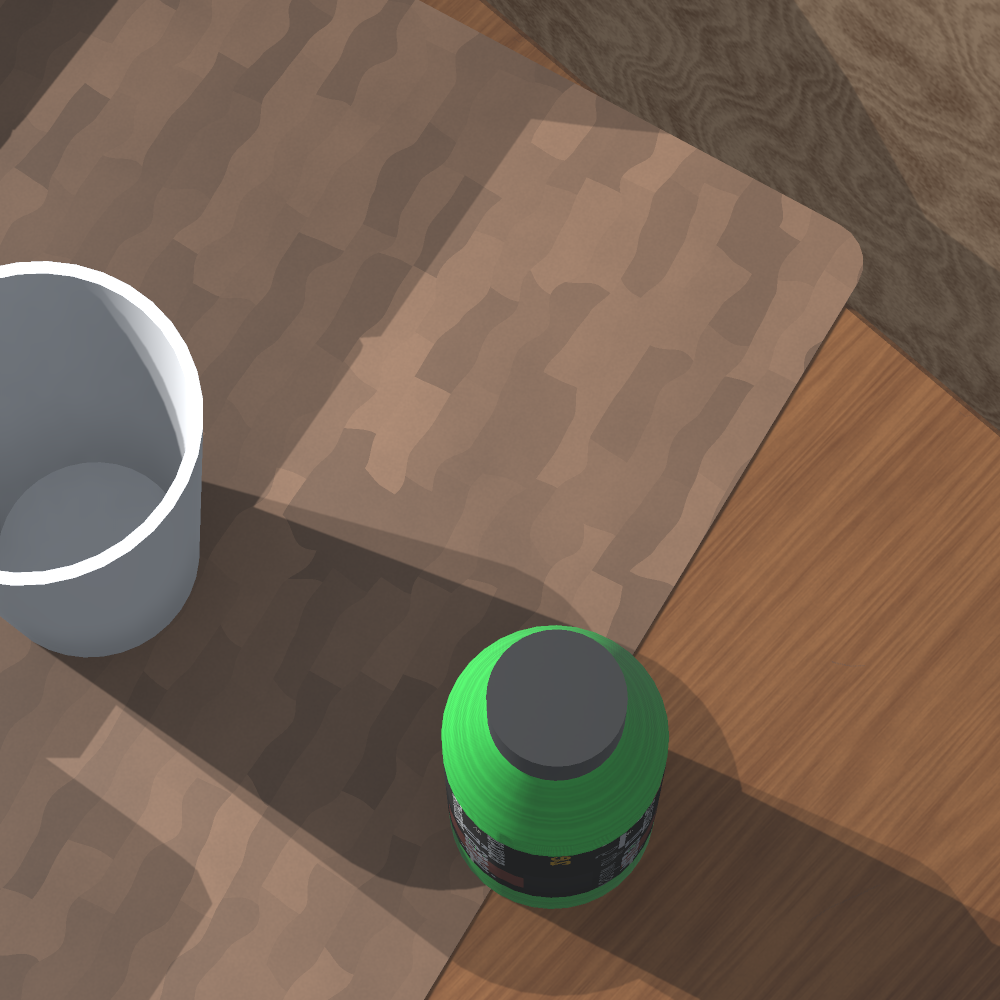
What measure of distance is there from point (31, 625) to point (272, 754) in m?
0.072

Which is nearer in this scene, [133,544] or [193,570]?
[133,544]

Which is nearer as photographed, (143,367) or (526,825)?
(526,825)

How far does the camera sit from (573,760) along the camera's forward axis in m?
0.599

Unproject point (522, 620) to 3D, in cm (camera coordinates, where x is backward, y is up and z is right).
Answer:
(-71.9, -3.0, 0.6)

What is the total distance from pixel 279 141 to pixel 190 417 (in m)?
0.152

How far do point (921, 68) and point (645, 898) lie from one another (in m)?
0.594

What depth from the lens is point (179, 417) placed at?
664mm

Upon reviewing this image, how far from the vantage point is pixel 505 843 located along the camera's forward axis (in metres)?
0.635

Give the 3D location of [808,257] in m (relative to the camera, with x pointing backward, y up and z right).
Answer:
(-0.750, 0.064, 0.081)

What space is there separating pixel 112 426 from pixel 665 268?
0.152m

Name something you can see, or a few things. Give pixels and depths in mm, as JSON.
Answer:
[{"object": "bottle", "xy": [553, 764], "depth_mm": 599}]

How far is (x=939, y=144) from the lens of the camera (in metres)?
1.242

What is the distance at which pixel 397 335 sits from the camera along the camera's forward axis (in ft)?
2.441

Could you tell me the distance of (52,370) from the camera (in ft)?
2.244

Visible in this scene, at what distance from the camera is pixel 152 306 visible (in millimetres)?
640

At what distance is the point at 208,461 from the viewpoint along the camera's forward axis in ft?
2.405
